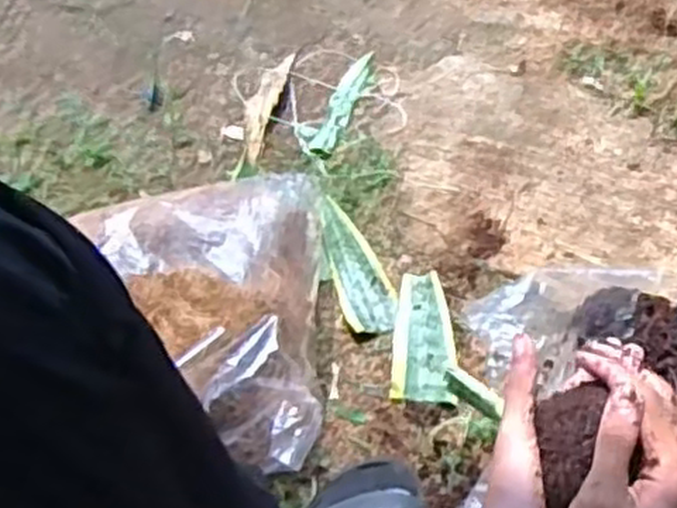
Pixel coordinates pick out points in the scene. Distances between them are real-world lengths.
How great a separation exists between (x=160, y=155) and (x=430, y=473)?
1.592 feet

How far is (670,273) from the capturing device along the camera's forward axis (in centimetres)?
83.7

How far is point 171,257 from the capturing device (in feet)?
2.512

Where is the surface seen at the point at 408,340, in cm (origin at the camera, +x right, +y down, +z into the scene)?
(7.0, 8.6, 83.4)

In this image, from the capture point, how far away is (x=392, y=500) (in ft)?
2.354

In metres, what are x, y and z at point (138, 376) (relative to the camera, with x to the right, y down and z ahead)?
(-0.083, 0.053, 0.388)

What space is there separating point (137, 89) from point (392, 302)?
1.407 feet

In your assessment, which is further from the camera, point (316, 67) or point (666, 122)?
point (316, 67)

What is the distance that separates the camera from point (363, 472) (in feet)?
2.485

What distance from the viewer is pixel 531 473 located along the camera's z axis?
0.464 metres

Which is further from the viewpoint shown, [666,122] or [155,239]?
[666,122]

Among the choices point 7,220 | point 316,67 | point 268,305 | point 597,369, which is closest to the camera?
point 7,220

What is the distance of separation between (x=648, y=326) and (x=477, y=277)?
0.189 meters

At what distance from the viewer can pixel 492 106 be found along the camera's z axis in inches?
38.87

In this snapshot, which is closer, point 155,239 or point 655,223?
point 155,239

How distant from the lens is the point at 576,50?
41.44 inches

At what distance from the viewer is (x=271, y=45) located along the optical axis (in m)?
1.104

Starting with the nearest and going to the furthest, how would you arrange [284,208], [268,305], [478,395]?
[478,395] < [268,305] < [284,208]

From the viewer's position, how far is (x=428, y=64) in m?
1.043

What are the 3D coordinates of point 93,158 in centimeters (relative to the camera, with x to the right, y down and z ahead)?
(-26.5, -10.6, 101.5)

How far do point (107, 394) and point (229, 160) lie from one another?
0.647 metres

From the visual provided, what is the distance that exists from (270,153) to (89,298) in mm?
630

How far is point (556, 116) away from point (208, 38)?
44.9 centimetres
